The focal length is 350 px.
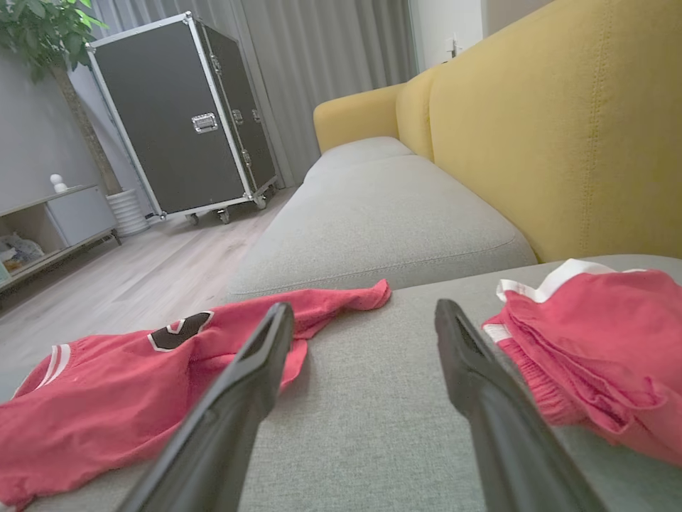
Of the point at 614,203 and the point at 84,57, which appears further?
the point at 84,57

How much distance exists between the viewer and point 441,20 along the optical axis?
2155 millimetres

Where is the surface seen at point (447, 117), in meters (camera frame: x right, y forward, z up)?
(0.344, 1.143, 0.443)

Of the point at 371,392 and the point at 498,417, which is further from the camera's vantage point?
the point at 371,392

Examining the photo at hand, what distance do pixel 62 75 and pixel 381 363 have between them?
3.619m

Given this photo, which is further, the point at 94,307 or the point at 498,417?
the point at 94,307

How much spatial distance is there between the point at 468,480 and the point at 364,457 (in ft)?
0.196

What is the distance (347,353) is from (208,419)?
0.237 m

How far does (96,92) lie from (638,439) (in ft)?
13.878

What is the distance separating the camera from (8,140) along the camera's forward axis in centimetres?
249.0

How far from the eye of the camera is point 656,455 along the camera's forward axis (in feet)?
0.460

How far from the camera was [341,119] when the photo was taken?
2634mm

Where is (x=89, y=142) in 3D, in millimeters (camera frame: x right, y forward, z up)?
(-2011, 2936, 905)

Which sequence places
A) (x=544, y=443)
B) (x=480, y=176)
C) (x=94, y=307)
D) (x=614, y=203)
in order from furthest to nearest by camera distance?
(x=94, y=307) > (x=480, y=176) > (x=614, y=203) > (x=544, y=443)

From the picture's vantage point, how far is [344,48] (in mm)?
3247

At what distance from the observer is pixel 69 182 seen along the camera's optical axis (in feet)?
9.537

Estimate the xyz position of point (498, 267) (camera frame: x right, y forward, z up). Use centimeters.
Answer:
(25.0, 54.6, -1.7)

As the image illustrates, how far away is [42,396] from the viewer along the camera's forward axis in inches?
9.61

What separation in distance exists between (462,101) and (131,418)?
1.006 m

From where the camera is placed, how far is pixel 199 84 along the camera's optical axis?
7.716 ft

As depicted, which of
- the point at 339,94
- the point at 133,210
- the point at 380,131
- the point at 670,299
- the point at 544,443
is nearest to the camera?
the point at 544,443

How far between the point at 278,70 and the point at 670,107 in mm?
3430

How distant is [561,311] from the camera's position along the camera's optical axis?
0.223m
